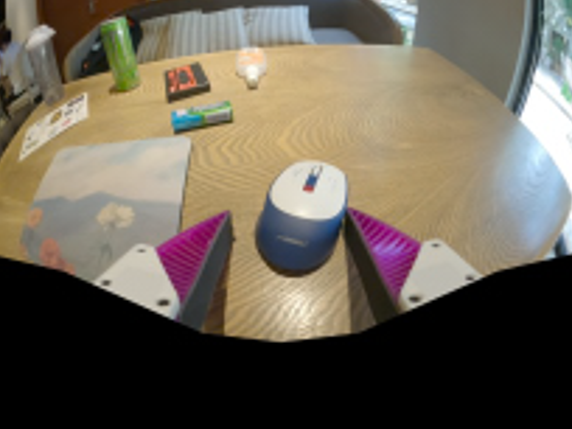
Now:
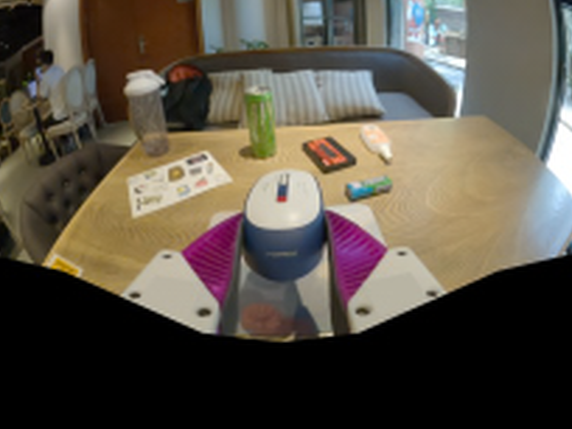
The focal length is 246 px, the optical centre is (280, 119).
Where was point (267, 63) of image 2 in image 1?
[197, 4]
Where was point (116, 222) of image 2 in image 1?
[10, 168]
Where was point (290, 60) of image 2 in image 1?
out of view
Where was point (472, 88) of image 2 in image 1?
[424, 25]
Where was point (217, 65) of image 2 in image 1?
[149, 13]
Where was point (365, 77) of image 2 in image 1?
[299, 12]
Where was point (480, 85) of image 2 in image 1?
[434, 23]
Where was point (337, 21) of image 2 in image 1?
out of view
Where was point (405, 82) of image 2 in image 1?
[346, 18]
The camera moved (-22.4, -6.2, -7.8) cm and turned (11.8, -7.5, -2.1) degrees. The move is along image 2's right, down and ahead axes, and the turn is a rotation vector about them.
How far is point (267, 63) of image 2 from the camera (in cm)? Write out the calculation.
Match in image 1: (197, 4)
Lens distortion: too large to triangulate
Depth by eye ≈ 159.5 cm
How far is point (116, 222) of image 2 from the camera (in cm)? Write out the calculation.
Match in image 1: (10, 168)
Lens distortion: too large to triangulate
Depth by eye ≈ 35.1 cm
